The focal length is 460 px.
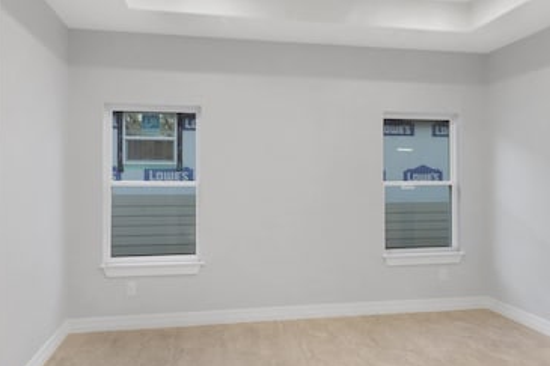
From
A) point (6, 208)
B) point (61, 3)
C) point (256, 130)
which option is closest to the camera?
point (6, 208)

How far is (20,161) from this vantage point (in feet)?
9.83

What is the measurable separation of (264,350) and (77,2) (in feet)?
10.0

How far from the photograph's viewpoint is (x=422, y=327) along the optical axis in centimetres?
422

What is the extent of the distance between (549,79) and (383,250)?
85.6 inches

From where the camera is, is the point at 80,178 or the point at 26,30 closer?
the point at 26,30

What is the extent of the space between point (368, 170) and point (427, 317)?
1.56 metres

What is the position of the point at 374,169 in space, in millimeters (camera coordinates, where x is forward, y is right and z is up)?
(4625, 1012, 139)

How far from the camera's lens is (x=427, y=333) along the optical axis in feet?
13.3

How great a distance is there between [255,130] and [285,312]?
1.78 meters

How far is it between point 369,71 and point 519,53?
1.41m

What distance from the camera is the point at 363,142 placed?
4607 mm

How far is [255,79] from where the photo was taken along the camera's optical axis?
4.40m

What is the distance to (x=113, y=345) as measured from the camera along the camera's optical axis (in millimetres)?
3810

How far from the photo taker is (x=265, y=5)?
379 centimetres

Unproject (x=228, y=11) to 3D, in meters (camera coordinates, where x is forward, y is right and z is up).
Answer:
(3.73, -0.38, 1.41)

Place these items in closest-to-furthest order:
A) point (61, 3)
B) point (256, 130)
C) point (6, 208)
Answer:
point (6, 208) < point (61, 3) < point (256, 130)

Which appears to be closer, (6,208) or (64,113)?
(6,208)

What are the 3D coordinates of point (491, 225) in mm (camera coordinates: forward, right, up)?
(4764, 2277, -440)

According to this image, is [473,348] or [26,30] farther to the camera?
[473,348]

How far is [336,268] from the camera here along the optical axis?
4.56 metres

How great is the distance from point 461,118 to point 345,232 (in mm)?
1760

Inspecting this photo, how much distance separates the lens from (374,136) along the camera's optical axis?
463 centimetres
